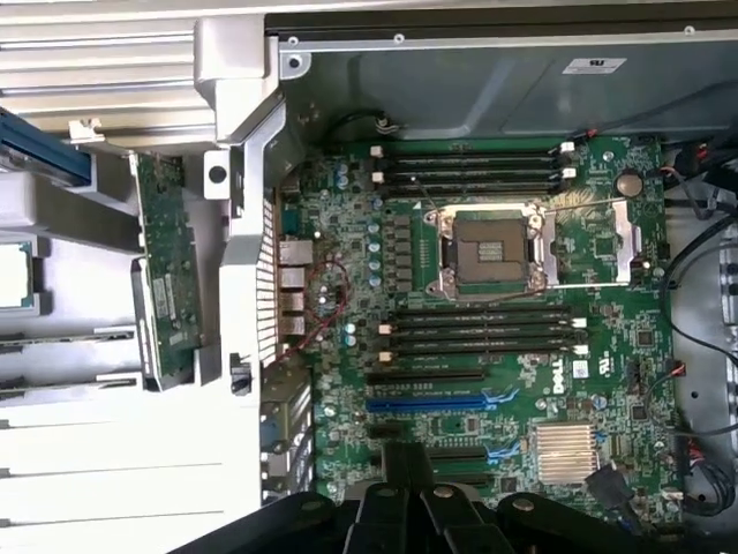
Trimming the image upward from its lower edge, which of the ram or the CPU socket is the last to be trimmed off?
the ram
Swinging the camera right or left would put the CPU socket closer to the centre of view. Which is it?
right
